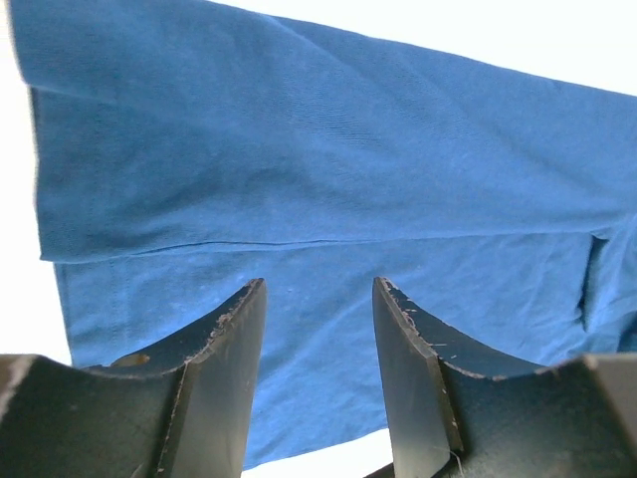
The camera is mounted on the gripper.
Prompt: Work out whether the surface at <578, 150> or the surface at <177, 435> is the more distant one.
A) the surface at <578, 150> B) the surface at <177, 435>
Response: A) the surface at <578, 150>

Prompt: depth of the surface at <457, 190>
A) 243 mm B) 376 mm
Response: A) 243 mm

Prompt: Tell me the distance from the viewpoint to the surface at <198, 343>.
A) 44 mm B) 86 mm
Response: B) 86 mm

